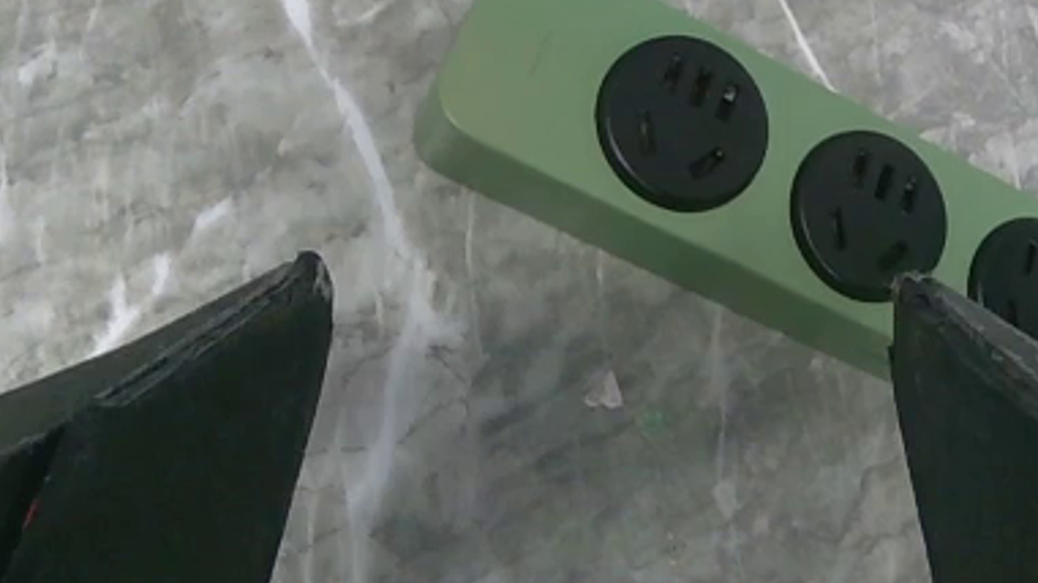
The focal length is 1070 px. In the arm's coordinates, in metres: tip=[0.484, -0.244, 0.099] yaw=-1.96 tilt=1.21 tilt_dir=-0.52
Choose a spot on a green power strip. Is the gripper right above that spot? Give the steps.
Green power strip: pixel (505, 121)
Spot straight below the gripper: (495, 363)
Gap right in the image ≈ -0.007 m
Gap up in the image ≈ 0.041 m
Image right, in the arm's axes = (cos(yaw), sin(yaw)) = (cos(-1.96), sin(-1.96)) = (-0.379, -0.925)
Image up, in the arm's axes = (-sin(yaw), cos(yaw)) = (0.925, -0.379)
Move = gap right × image right + gap up × image up = -0.007 × (-0.379, -0.925) + 0.041 × (0.925, -0.379) = (0.041, -0.009) m
New position = tip + move = (0.484, -0.244) + (0.041, -0.009) = (0.525, -0.253) m
Distance to move = √(0.041² + (-0.009)²) = 0.042 m
Lined up (within 0.02 m)? 0.042 ≥ 0.02, so no
